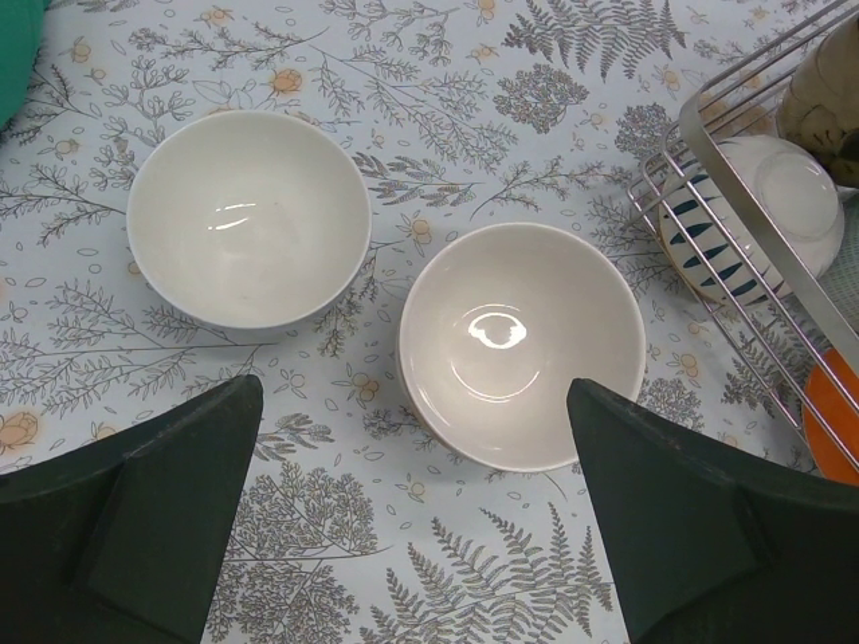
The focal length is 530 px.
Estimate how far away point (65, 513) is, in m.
0.068
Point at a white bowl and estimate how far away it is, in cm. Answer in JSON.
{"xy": [248, 204], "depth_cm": 30.5}
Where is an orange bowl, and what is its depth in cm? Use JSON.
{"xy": [822, 392], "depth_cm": 32.4}
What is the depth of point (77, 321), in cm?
29.5
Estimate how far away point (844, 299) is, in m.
0.334
